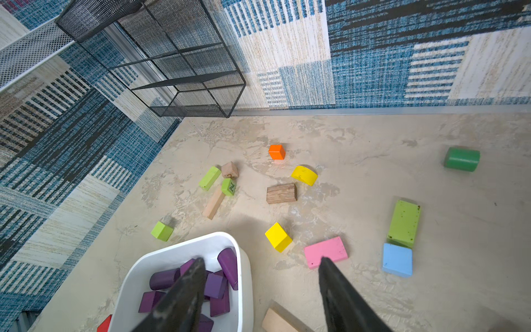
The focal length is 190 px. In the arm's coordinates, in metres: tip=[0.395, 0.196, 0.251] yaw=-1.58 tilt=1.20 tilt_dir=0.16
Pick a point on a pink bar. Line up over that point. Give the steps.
Pink bar: at (330, 248)
Going straight down, the gripper lands at: (328, 312)
Gap right in the picture ≈ 0.022 m
Gap up in the picture ≈ 0.073 m
Picture right, in the arm's axes = (cos(yaw), sin(yaw)) = (cos(-1.58), sin(-1.58)) = (-0.009, -1.000)
Picture up, in the arm's axes = (-sin(yaw), cos(yaw)) = (1.000, -0.009)
Move = gap right * picture right + gap up * picture up = 0.022 * (-0.009, -1.000) + 0.073 * (1.000, -0.009) = (0.073, -0.023) m
Goal = tip + move = (0.395, 0.196) + (0.073, -0.023) = (0.468, 0.173) m
Length of the move = sqrt(0.073^2 + (-0.023)^2) = 0.077 m
Lined up before moving (within 0.02 m)? 0.077 >= 0.02, so no
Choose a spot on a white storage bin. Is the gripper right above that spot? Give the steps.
White storage bin: at (205, 247)
Going straight down, the gripper lands at: (328, 312)
Gap right in the picture ≈ -0.200 m
Gap up in the picture ≈ 0.093 m
Picture right, in the arm's axes = (cos(yaw), sin(yaw)) = (cos(-1.58), sin(-1.58)) = (-0.009, -1.000)
Picture up, in the arm's axes = (-sin(yaw), cos(yaw)) = (1.000, -0.009)
Move = gap right * picture right + gap up * picture up = -0.200 * (-0.009, -1.000) + 0.093 * (1.000, -0.009) = (0.095, 0.199) m
Goal = tip + move = (0.395, 0.196) + (0.095, 0.199) = (0.490, 0.395) m
Length of the move = sqrt(0.095^2 + 0.199^2) = 0.221 m
Lined up (within 0.02 m)? 0.221 >= 0.02, so no
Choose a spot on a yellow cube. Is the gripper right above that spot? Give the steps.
Yellow cube: at (279, 238)
Going straight down, the gripper lands at: (328, 312)
Gap right in the picture ≈ -0.056 m
Gap up in the picture ≈ 0.092 m
Picture right, in the arm's axes = (cos(yaw), sin(yaw)) = (cos(-1.58), sin(-1.58)) = (-0.009, -1.000)
Picture up, in the arm's axes = (-sin(yaw), cos(yaw)) = (1.000, -0.009)
Move = gap right * picture right + gap up * picture up = -0.056 * (-0.009, -1.000) + 0.092 * (1.000, -0.009) = (0.093, 0.055) m
Goal = tip + move = (0.395, 0.196) + (0.093, 0.055) = (0.488, 0.251) m
Length of the move = sqrt(0.093^2 + 0.055^2) = 0.108 m
Lined up (within 0.02 m)? 0.108 >= 0.02, so no
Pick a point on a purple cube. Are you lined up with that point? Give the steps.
Purple cube: at (152, 298)
Going straight down, the gripper lands at: (328, 312)
Gap right in the picture ≈ -0.312 m
Gap up in the picture ≈ 0.023 m
Picture right, in the arm's axes = (cos(yaw), sin(yaw)) = (cos(-1.58), sin(-1.58)) = (-0.009, -1.000)
Picture up, in the arm's axes = (-sin(yaw), cos(yaw)) = (1.000, -0.009)
Move = gap right * picture right + gap up * picture up = -0.312 * (-0.009, -1.000) + 0.023 * (1.000, -0.009) = (0.026, 0.312) m
Goal = tip + move = (0.395, 0.196) + (0.026, 0.312) = (0.421, 0.508) m
Length of the move = sqrt(0.026^2 + 0.312^2) = 0.313 m
Lined up (within 0.02 m)? 0.313 >= 0.02, so no
